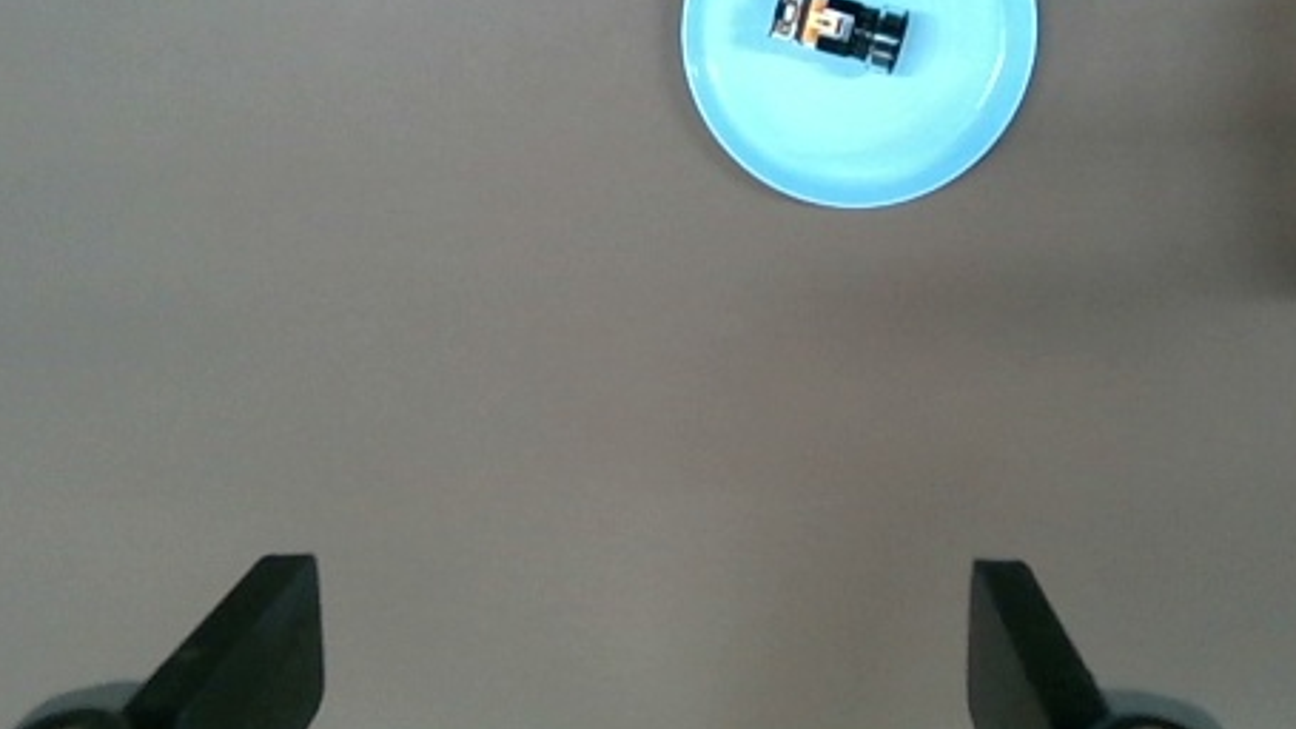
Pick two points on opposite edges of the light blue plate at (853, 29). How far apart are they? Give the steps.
Actual span: about 18.7 cm
Edges: (682, 29), (1035, 29)
Span in the image = 1035 - 682 = 353 px
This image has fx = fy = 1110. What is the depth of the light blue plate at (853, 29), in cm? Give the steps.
Depth = focal length * actual span / span in the image = 1110 * 18.7 / 353 = 58.8 cm
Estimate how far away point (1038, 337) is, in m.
0.627
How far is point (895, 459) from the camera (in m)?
0.643
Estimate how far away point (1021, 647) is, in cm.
12.6
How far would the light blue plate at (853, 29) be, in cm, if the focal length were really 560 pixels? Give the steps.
Depth = focal length * actual span / span in the image = 560 * 18.7 / 353 = 29.7 cm
